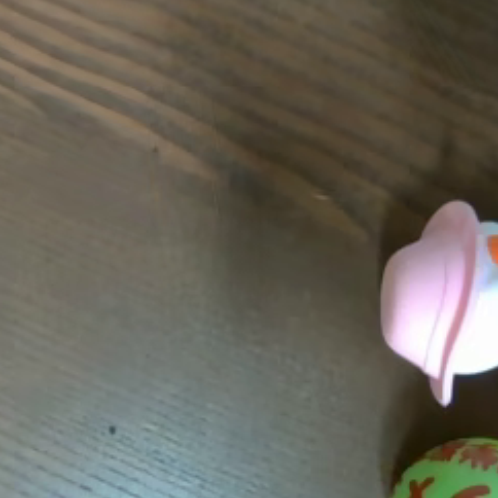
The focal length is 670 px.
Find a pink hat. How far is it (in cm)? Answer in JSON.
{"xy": [431, 291], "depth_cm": 21.7}
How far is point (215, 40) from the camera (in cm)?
26.0
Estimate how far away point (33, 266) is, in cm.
25.9
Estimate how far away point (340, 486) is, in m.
0.260
